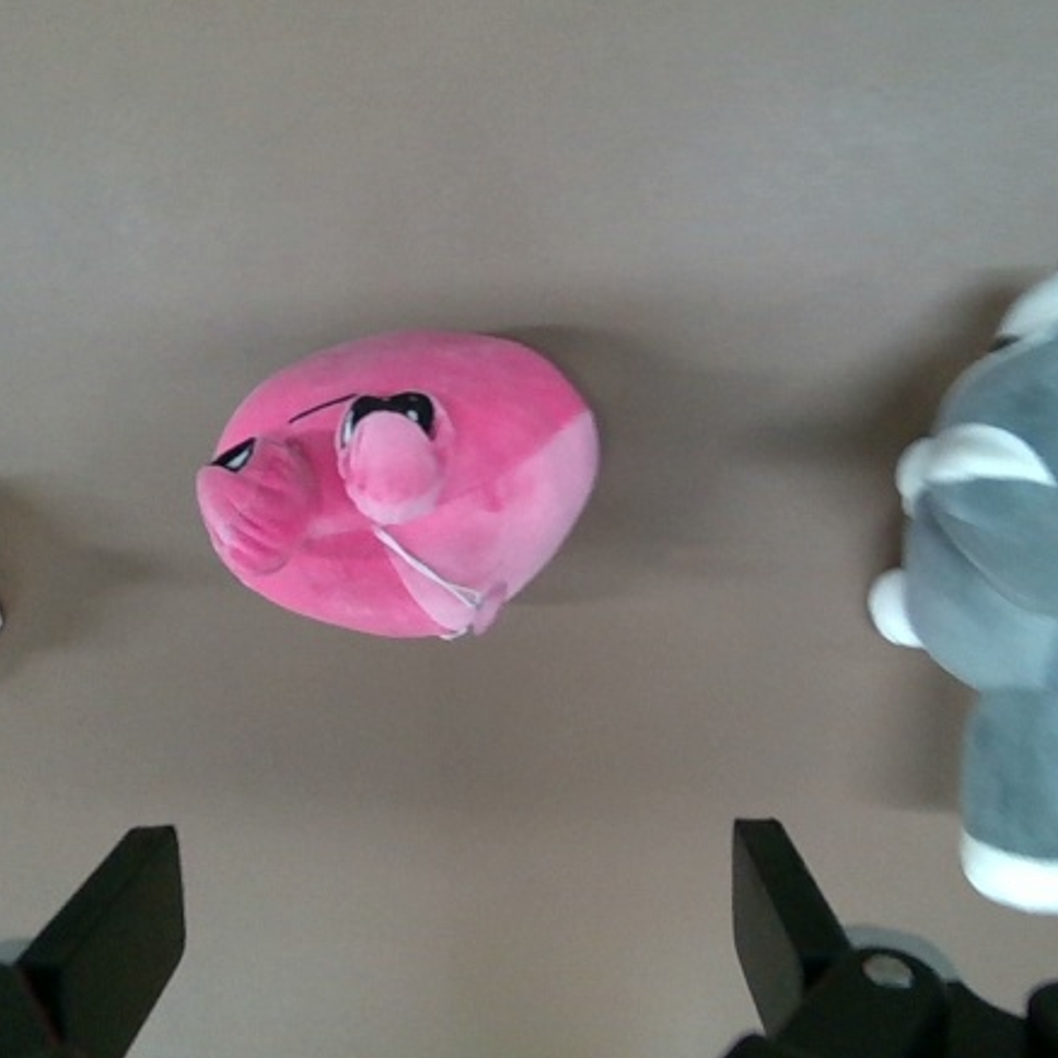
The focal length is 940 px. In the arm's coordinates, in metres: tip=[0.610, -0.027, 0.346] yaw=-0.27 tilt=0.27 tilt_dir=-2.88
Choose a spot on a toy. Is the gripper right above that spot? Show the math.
Toy: pixel (404, 513)
Going straight down, the gripper lands at: (646, 446)
Offset right in the picture: about -0.071 m
Offset up in the picture: about 0.009 m, ignoring height (the point only appears below the landing spot because of the viewpoint)
Picture right, in the arm's axes = (cos(yaw), sin(yaw)) = (cos(-0.27), sin(-0.27)) = (0.964, -0.267)
Picture up, in the arm's axes = (-sin(yaw), cos(yaw)) = (0.267, 0.964)
Move = offset right * picture right + offset up * picture up = -0.071 * (0.964, -0.267) + 0.009 * (0.267, 0.964) = (-0.066, 0.028) m
Goal = tip + move = (0.610, -0.027) + (-0.066, 0.028) = (0.544, 0.001) m
Distance to move = sqrt((-0.066)^2 + 0.028^2) = 0.072 m
Lined up (within 0.02 m)? 0.072 >= 0.02, so no
